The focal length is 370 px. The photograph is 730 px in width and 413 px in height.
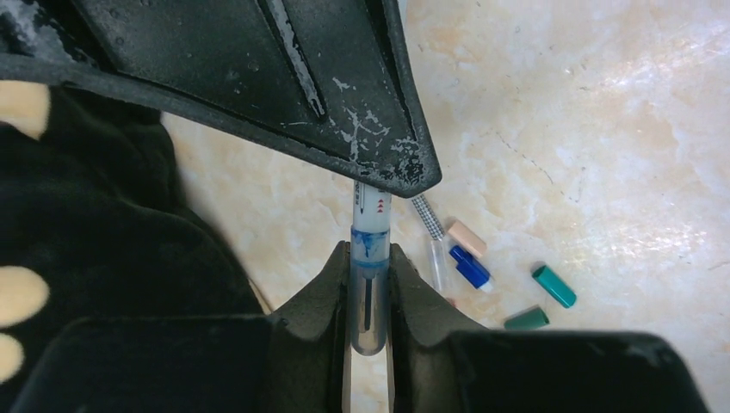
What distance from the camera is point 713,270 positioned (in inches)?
8.65

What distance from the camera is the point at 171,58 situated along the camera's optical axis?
0.07m

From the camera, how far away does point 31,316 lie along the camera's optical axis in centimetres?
25.2

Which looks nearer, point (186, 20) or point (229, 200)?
point (186, 20)

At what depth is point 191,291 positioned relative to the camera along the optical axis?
0.32 meters

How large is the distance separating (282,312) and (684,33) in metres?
0.24

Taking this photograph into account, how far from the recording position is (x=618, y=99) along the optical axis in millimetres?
213

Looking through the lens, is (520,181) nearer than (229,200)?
Yes

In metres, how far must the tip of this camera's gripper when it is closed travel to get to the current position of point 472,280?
0.14

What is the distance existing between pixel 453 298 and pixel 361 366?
0.13 m

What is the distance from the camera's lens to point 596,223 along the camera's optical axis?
237 mm

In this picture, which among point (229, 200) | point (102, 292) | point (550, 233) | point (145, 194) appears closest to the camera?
point (550, 233)

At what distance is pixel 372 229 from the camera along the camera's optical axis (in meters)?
0.11

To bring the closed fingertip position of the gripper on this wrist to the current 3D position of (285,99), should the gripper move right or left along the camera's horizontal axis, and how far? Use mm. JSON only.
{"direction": "left", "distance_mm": 19}

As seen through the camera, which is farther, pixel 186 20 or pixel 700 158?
pixel 700 158

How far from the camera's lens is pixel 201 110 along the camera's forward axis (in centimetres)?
7.4

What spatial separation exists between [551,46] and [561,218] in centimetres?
10.8

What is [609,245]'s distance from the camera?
237 mm

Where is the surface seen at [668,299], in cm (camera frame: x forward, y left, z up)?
(23.4, -18.9, -5.9)

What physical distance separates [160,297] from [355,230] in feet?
0.88

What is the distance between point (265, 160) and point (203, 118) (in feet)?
0.84

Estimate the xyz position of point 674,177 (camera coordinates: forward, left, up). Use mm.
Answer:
(213, -176, 17)

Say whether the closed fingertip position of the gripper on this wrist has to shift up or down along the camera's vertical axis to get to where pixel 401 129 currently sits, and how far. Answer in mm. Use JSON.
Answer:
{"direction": "up", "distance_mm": 39}

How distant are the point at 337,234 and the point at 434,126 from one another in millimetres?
124

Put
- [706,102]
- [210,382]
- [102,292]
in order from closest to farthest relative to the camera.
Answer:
[210,382]
[706,102]
[102,292]

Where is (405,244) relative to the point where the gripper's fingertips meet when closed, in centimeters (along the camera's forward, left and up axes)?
(14.6, -2.7, -1.1)

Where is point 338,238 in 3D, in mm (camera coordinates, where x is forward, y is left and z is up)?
(319, 28, -28)
